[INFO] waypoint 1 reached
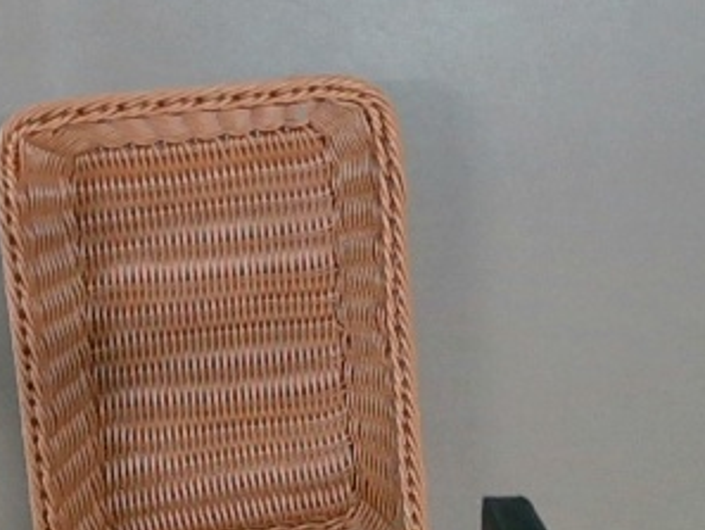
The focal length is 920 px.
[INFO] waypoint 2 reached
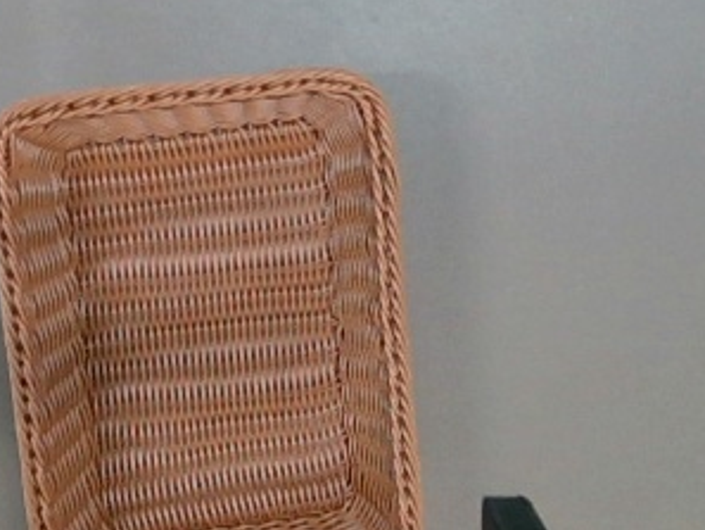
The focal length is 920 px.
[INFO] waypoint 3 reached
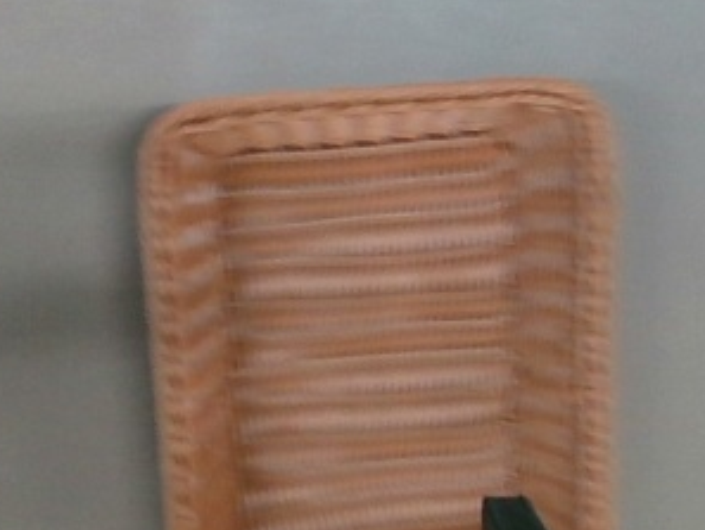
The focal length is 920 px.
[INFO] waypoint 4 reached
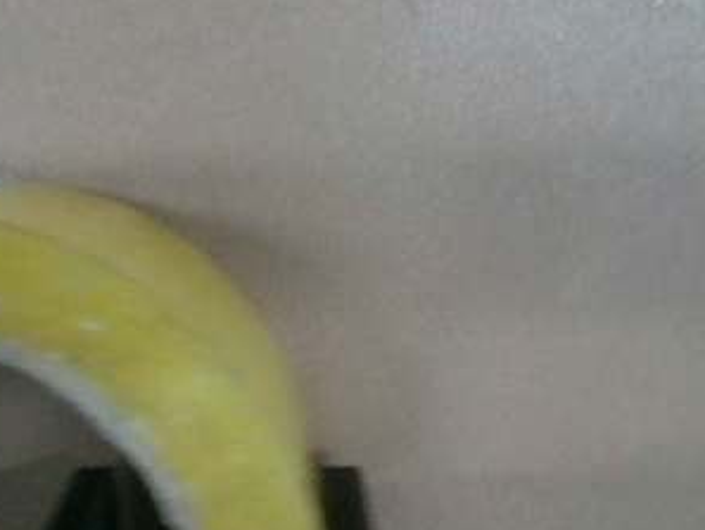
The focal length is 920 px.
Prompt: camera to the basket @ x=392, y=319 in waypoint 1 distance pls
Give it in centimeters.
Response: about 57.4 centimetres

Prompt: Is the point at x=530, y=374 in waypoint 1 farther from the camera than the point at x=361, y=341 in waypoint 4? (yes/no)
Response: yes

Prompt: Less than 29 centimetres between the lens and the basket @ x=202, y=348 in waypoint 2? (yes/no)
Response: no

